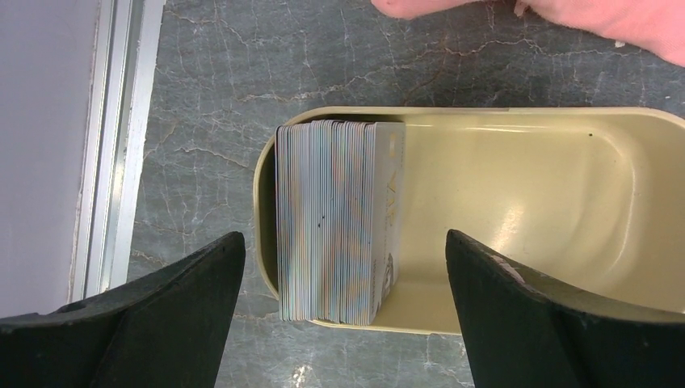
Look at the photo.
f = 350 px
Does pixel (217, 318) appear closer to the camera than pixel (589, 237) in this picture? Reply YES or NO.
YES
What is the direct line distance between pixel (589, 237) and pixel (388, 88)?
~0.13 meters
Camera distance of pixel (323, 265)?
~0.15 meters
what depth is pixel (577, 289) at
~0.08 meters
Estimate the distance that separates pixel (169, 142) and pixel (577, 289).
~0.21 meters
